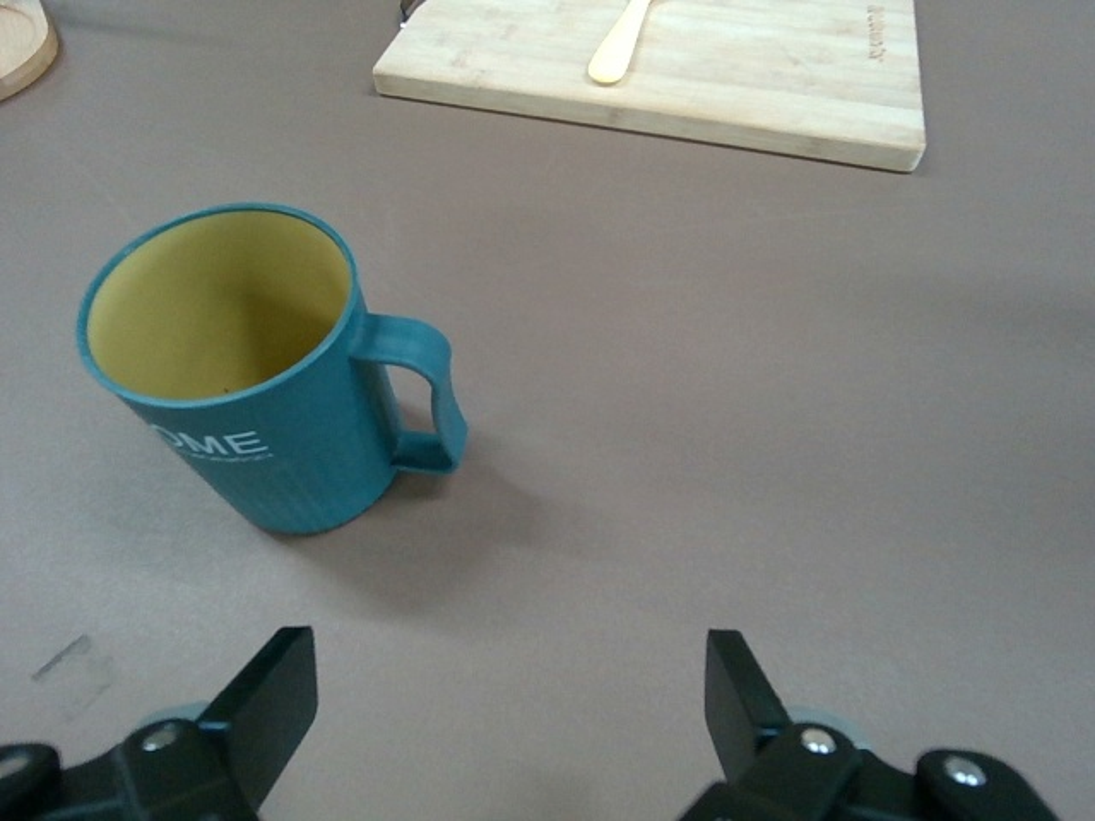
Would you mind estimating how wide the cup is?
3.1 in wide.
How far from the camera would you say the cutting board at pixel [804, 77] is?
Close to 15.8 in.
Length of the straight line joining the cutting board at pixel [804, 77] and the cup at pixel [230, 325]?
The distance is about 14.1 in.
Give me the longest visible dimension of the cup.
Looks like 4.7 in.
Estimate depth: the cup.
Approximately 10.0 in.
